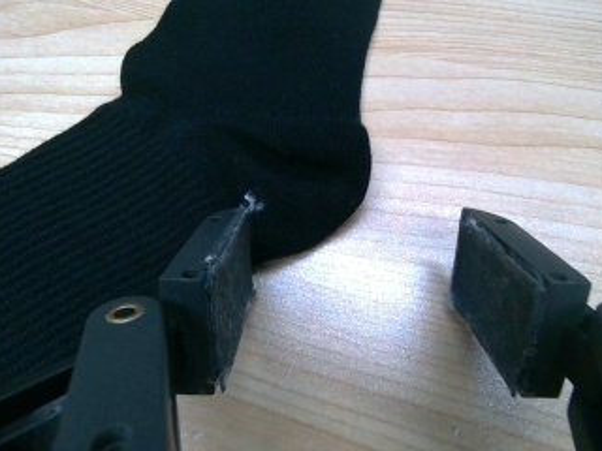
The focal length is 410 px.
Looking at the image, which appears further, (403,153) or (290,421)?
(403,153)

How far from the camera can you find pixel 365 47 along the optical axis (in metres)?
0.15

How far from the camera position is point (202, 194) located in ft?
0.39

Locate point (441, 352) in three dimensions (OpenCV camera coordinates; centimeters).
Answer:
(3.4, 3.1, 9.7)

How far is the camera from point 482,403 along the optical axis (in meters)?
0.09

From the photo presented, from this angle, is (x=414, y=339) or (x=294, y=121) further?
(x=294, y=121)

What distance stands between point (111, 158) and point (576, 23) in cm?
18.0

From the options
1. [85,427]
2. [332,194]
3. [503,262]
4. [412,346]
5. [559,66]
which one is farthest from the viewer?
[559,66]

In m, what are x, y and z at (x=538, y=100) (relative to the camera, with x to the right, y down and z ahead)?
(0.082, -0.043, 0.136)

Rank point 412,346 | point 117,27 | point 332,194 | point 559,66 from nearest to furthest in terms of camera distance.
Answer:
point 412,346 → point 332,194 → point 559,66 → point 117,27

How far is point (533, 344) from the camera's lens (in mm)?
65

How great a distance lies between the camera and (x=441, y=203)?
0.12 meters

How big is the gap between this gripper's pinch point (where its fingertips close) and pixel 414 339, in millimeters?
29

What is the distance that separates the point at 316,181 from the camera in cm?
12.1

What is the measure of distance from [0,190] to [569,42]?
202 mm

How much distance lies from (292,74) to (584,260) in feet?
0.36

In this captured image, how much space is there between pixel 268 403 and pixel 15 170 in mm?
103

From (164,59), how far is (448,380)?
0.14 meters

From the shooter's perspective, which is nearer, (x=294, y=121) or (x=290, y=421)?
(x=290, y=421)

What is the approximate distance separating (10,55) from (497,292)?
0.606 feet

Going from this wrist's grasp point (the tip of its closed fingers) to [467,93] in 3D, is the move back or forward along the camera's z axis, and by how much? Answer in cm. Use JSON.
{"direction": "forward", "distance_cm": 2.7}

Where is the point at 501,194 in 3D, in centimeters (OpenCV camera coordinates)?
(5.9, -0.9, 11.8)

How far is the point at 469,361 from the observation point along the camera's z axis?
0.10m

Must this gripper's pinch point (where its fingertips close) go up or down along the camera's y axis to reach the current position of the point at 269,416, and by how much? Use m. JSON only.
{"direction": "down", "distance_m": 0.036}

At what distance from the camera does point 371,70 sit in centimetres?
14.7

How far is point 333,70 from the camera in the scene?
5.75 inches

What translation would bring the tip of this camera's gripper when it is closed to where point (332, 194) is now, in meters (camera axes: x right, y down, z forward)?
(-0.005, -0.015, 0.006)
